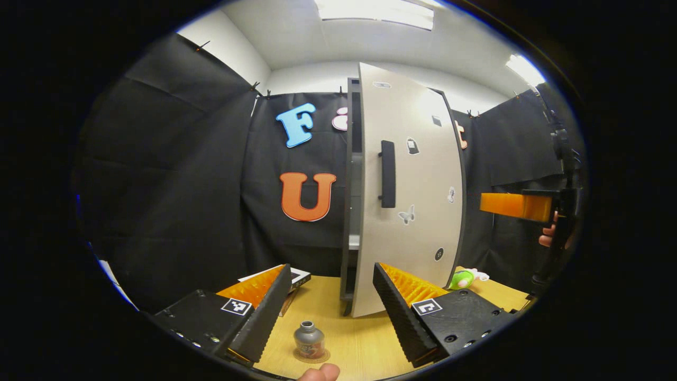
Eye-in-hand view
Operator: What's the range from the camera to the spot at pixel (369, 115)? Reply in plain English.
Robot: It's about 307 mm away.
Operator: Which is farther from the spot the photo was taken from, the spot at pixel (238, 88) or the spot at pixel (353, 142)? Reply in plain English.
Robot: The spot at pixel (238, 88) sits farther back.
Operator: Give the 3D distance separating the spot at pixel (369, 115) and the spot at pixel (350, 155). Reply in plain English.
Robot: Approximately 160 mm.
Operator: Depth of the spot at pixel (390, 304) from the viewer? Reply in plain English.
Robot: It's 91 mm away.
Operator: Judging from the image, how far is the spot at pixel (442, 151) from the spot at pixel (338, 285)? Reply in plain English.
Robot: It's about 764 mm.
